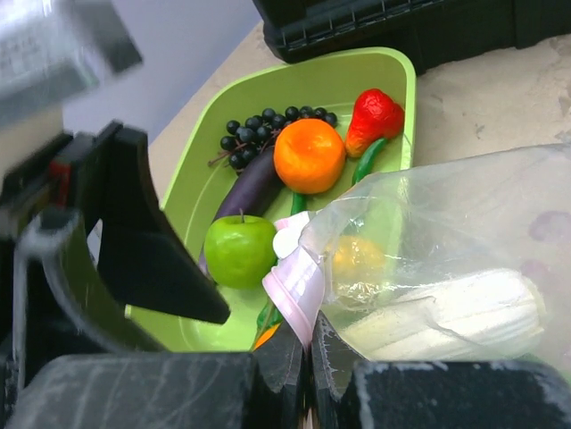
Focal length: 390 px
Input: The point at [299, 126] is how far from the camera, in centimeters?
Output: The depth is 42 centimeters.
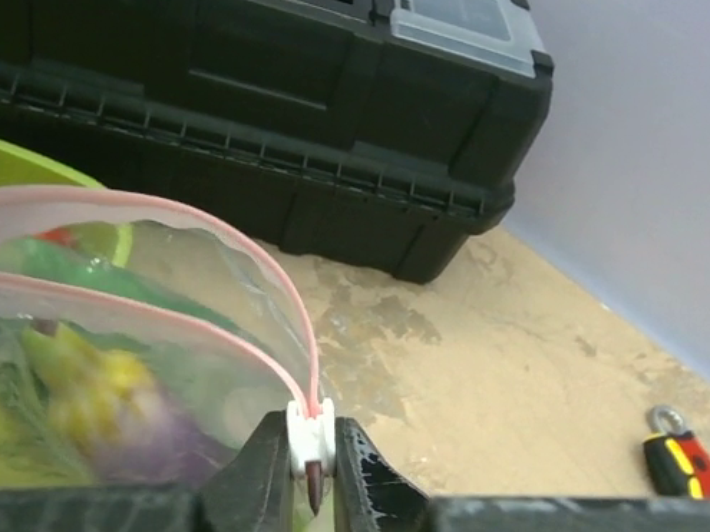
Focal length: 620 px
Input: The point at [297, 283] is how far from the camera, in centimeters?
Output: The depth is 52 centimeters.
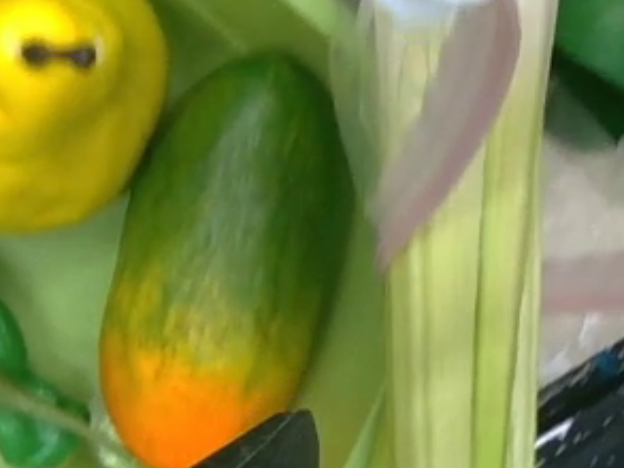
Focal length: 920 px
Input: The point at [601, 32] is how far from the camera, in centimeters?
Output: The depth is 21 centimeters.
